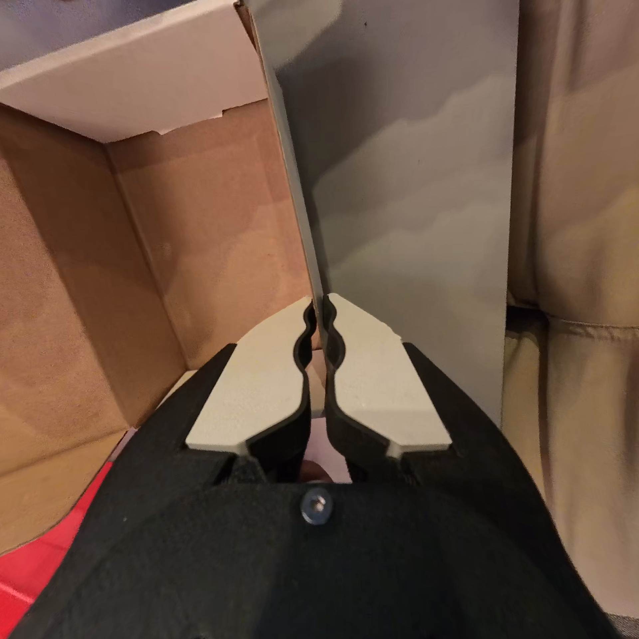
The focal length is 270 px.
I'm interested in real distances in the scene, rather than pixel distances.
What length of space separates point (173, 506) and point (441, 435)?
59 millimetres

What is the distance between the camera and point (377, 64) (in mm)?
130

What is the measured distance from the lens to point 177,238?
0.17m

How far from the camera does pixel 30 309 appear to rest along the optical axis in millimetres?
127

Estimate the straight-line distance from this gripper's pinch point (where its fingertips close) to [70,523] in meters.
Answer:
0.24

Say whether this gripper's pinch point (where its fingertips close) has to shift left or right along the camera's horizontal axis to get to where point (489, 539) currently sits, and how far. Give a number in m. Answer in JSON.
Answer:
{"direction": "right", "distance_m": 0.028}

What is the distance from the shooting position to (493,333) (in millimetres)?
142

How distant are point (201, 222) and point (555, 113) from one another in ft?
0.63

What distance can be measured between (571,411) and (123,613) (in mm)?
208

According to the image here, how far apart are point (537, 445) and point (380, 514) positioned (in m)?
0.18

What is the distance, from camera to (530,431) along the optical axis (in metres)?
0.17

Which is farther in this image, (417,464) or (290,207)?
(290,207)

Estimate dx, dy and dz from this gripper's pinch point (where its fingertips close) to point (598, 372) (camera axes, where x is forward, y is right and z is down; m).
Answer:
(0.000, 0.149, 0.039)

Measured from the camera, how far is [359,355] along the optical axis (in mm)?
89

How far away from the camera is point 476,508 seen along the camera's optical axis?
5.2 cm

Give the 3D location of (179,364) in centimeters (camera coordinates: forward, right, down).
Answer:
(19.4, -10.2, 3.3)

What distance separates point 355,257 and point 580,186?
11.2 cm

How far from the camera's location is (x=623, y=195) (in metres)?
0.12

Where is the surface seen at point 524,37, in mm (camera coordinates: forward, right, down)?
(128, 98, -135)

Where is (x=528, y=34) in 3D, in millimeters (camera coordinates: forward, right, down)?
(127, 99, -135)

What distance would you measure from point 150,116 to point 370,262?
14.0 cm

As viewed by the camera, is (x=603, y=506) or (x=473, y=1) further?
(x=603, y=506)

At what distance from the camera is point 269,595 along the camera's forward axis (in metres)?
0.04

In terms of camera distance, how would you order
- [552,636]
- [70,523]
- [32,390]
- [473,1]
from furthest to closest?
[70,523]
[32,390]
[473,1]
[552,636]

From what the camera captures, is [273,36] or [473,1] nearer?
[473,1]

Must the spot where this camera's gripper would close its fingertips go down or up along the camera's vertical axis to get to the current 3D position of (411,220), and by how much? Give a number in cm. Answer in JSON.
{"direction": "up", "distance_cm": 4.2}

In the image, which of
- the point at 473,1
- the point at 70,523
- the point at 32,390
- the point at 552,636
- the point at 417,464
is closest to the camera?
the point at 552,636
